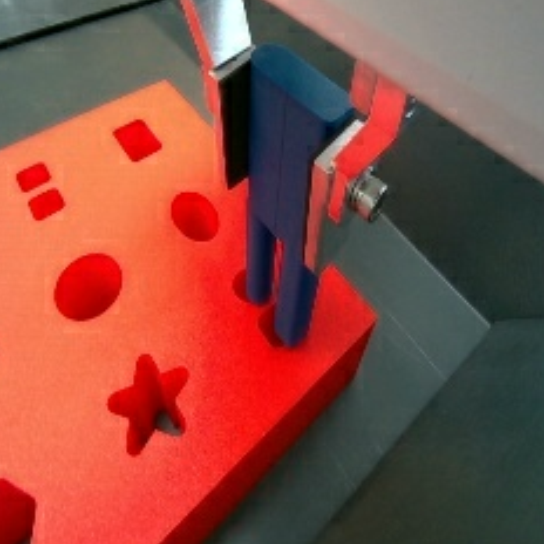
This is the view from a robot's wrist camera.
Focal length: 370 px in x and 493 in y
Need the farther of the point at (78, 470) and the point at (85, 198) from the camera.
the point at (85, 198)
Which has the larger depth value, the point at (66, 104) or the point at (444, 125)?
the point at (66, 104)
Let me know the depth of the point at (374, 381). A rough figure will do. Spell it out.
twenty-four centimetres
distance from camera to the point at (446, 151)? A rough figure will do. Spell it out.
twenty-six centimetres
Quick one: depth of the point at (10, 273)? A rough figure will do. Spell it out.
twenty centimetres
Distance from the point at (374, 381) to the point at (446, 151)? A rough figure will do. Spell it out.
thirteen centimetres
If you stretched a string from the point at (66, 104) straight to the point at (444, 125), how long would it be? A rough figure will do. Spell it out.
thirty-five centimetres
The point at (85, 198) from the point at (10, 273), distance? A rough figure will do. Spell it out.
five centimetres
